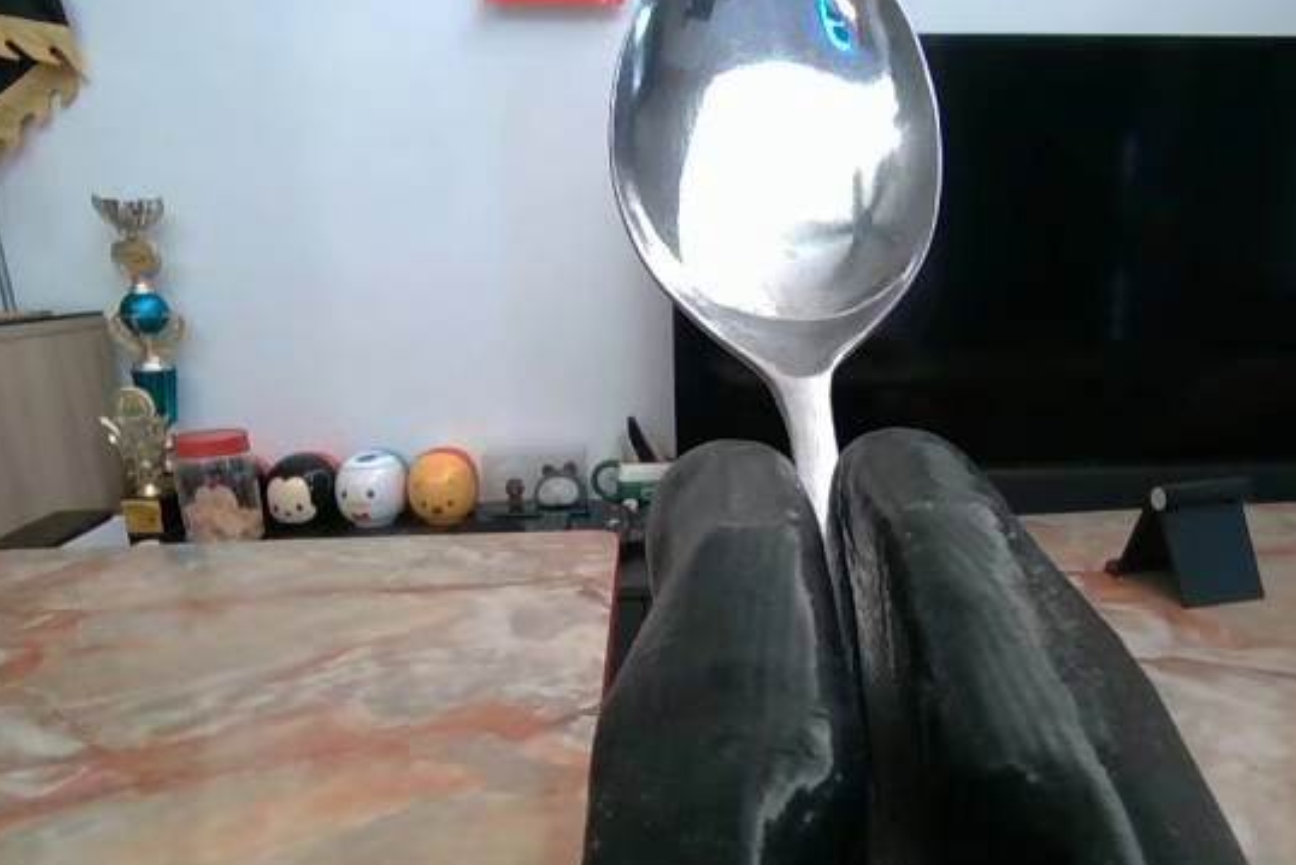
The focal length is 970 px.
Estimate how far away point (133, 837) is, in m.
0.425
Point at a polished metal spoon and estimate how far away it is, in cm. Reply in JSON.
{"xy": [774, 104], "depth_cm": 11.2}
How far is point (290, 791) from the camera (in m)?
0.460
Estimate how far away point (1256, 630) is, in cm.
62.2
